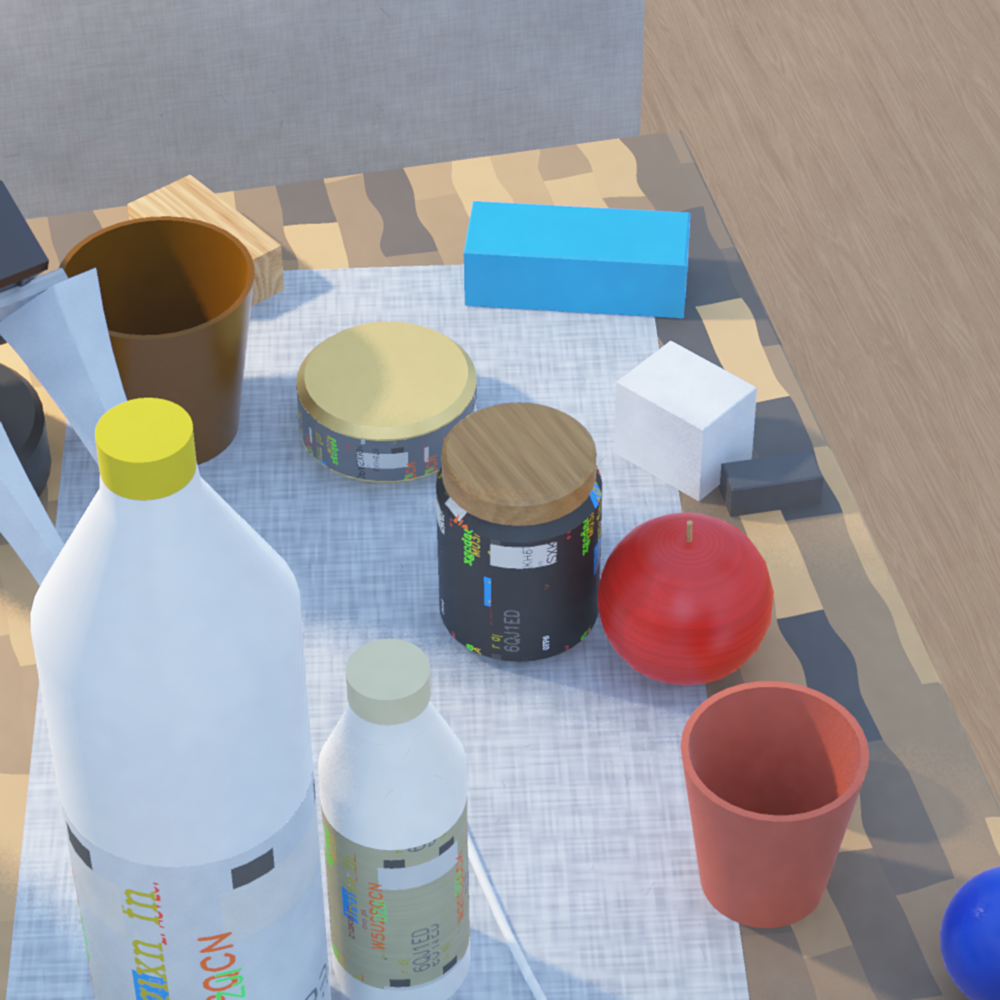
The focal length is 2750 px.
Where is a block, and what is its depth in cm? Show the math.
Pixel: (771, 483)
Opposite edges: (720, 491), (822, 476)
Span in the image = sqrt((822 - 720)^2 + (491 - 476)^2) = 103 px
True span: about 4.7 cm
Distance = focal length * true span / span in the image = 2750 * 4.7 / 103 = 125.5 cm
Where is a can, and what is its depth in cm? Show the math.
Pixel: (383, 400)
Opposite edges: (297, 402), (476, 402)
Span in the image = 476 - 297 = 179 px
True span: about 8.3 cm
Distance = focal length * true span / span in the image = 2750 * 8.3 / 179 = 127.5 cm
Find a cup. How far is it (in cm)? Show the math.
Pixel: (770, 774)
Opposite edges: (718, 911), (798, 685)
Span in the image = sqrt((798 - 718)^2 + (911 - 685)^2) = 240 px
True span: about 9.6 cm
Distance = focal length * true span / span in the image = 2750 * 9.6 / 240 = 110.0 cm
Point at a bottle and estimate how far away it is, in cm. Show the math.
Pixel: (395, 833)
Opposite edges: (322, 822), (467, 817)
Span in the image = sqrt((467 - 322)^2 + (822 - 817)^2) = 145 px
True span: about 5.4 cm
Distance = focal length * true span / span in the image = 2750 * 5.4 / 145 = 102.4 cm
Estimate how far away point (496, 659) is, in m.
1.204
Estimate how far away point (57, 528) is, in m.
1.267
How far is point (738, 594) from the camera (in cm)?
115.1
